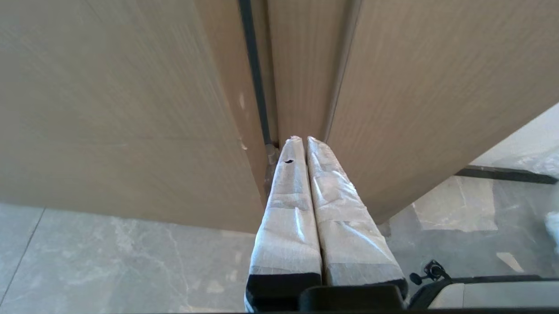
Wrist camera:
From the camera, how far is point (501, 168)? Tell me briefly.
The range from the camera to point (501, 168) is 74.0cm.
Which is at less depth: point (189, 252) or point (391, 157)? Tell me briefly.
Point (189, 252) and point (391, 157) differ in depth, and the closer of them is point (391, 157).
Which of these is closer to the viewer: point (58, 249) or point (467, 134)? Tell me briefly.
Checking point (58, 249) against point (467, 134), the one with less depth is point (467, 134).
